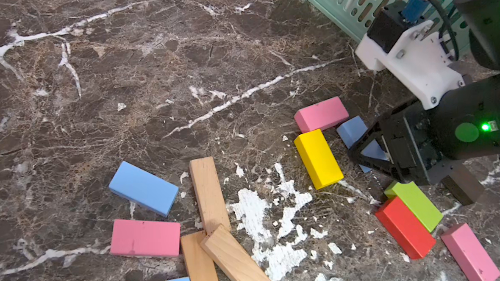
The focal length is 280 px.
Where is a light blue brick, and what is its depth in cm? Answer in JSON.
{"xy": [133, 183], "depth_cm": 27.4}
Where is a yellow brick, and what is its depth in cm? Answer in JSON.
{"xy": [311, 143], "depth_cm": 32.2}
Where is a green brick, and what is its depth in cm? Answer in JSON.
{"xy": [410, 194], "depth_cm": 32.3}
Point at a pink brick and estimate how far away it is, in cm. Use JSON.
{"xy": [478, 266], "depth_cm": 31.1}
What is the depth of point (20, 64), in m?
0.309
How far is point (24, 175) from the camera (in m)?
0.272
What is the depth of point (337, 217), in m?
0.314
